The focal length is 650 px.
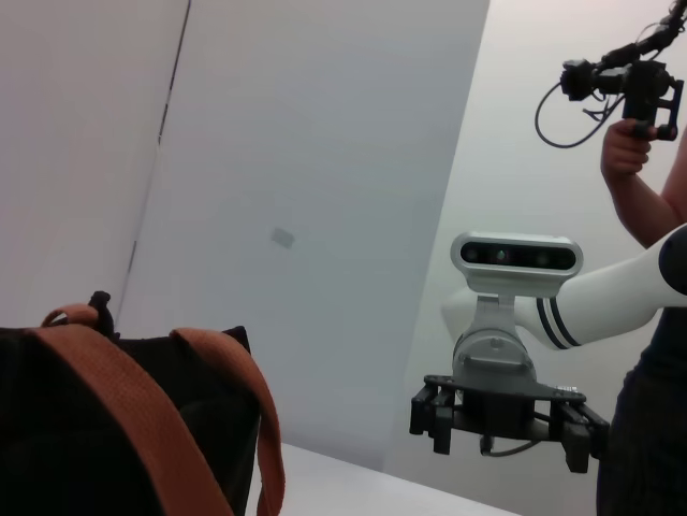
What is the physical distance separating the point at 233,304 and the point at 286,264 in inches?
3.59

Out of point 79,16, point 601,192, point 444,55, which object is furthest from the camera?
point 601,192

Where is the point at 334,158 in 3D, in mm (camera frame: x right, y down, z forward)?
(-3, -141, 899)

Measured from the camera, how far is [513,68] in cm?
187.6

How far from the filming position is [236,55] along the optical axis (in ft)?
2.941

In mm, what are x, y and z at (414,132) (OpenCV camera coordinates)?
(107, -176, 896)

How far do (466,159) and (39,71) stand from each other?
1.433 meters

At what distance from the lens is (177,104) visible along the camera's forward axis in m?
0.897

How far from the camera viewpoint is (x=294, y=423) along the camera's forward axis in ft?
2.939

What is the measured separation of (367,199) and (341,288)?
128mm

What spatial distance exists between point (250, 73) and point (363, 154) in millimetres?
189

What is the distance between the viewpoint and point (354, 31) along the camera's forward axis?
35.17 inches

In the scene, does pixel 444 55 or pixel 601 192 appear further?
pixel 601 192

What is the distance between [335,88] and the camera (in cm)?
89.7

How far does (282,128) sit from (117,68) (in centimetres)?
22.6

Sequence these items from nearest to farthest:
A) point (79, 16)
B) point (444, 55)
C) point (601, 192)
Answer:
1. point (79, 16)
2. point (444, 55)
3. point (601, 192)

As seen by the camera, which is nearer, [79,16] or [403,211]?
[79,16]

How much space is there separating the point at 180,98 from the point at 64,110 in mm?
216

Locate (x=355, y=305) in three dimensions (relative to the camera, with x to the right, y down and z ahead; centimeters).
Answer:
(2.7, 6.2, 89.7)

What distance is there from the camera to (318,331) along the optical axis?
2.946 feet

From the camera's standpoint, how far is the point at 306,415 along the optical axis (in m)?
0.895

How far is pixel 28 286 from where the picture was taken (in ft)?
2.405

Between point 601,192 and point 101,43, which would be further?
point 601,192
